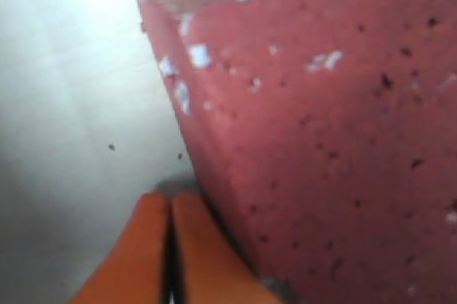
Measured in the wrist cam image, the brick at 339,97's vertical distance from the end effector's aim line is 4.3 cm up.
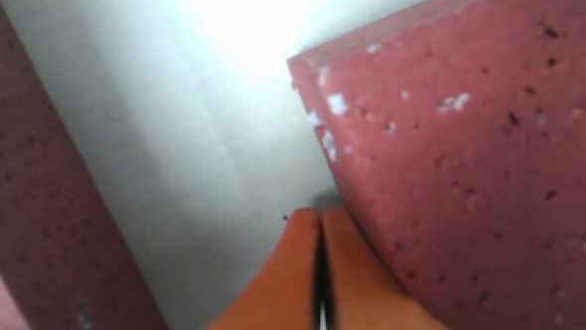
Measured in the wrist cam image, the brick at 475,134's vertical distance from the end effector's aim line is 4.4 cm up.
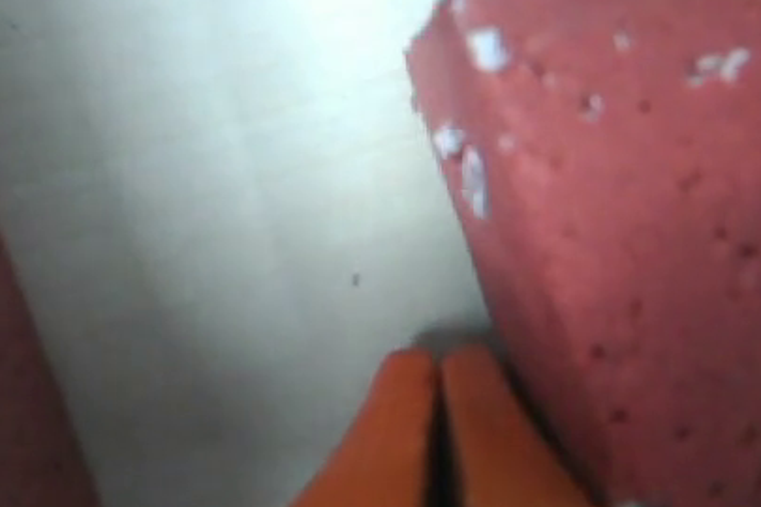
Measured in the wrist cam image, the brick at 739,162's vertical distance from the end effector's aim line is 4.7 cm up.
